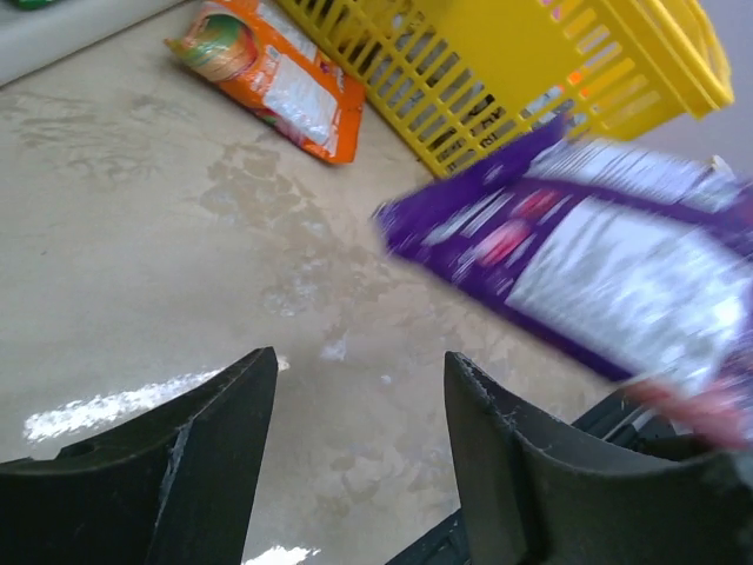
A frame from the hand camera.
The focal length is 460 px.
- What is the projected distance from the fingertips to the purple candy bag near (610, 247) along the approach direction? Use a full sentence.
- Looking down the gripper's axis, the fingertips are behind the purple candy bag near (610, 247) by 1.5 in.
- What is the projected distance from the fingertips to the orange bag near (241, 44) along the approach direction? Use a full sentence.
- Looking down the gripper's axis, the fingertips are behind the orange bag near (241, 44) by 11.4 in.
- What lateral offset separates the orange bag near (241, 44) from the gripper's fingertips? Use a full sentence.
- The side offset from the fingertips to the orange bag near (241, 44) works out to 3.9 in left.
- pointing line of jaws within 2 in of the purple candy bag near (610, 247)
(yes/no)
- No
